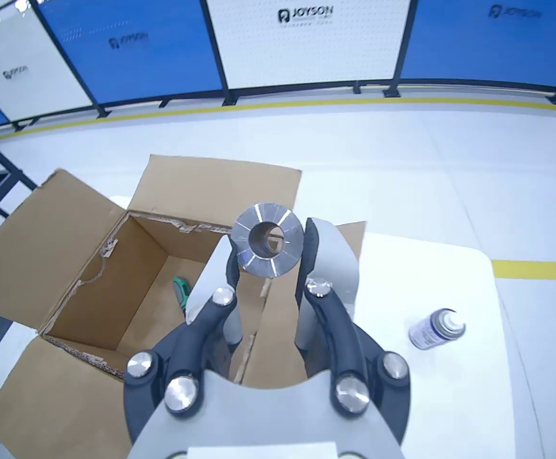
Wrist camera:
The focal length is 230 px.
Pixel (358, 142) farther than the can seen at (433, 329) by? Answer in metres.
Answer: 1.333 m
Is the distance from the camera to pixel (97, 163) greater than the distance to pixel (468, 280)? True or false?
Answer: true
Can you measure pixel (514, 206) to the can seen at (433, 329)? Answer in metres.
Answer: 1.426 m
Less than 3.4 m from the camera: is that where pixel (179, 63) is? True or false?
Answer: true
